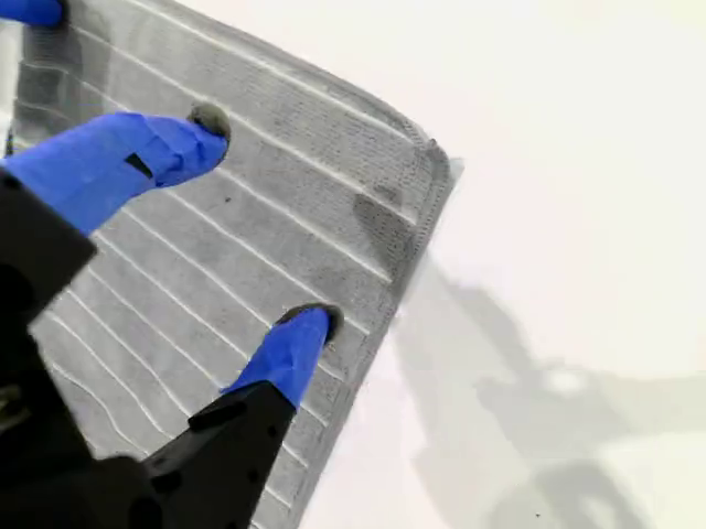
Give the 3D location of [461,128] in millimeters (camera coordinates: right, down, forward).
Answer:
(36, -47, 172)

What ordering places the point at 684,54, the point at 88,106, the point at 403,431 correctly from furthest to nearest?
the point at 88,106
the point at 403,431
the point at 684,54

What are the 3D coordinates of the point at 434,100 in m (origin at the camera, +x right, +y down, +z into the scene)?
(0.027, -0.058, 0.176)

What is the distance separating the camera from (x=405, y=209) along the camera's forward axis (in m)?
0.187

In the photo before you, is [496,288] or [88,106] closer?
[496,288]

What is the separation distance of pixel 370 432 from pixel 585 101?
0.476ft

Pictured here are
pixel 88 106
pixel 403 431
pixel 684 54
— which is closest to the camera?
pixel 684 54

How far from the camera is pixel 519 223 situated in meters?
0.165

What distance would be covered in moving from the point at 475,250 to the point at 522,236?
1.6cm

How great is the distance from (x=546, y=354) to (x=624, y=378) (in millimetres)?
23

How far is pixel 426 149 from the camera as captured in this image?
180 mm

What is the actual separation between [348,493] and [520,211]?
0.454ft

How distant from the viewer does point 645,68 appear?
14.3 cm

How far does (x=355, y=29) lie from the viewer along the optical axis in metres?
0.190

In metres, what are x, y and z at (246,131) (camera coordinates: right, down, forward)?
(-0.049, -0.058, 0.220)

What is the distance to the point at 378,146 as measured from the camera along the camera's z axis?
0.189 metres

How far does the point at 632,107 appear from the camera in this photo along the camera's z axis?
0.145 metres

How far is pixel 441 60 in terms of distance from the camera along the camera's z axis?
0.569ft

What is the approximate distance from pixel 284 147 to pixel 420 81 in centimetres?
6.5

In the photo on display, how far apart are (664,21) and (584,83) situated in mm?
25

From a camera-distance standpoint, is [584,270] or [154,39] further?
[154,39]

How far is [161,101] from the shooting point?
9.57 inches

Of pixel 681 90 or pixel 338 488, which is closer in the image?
pixel 681 90
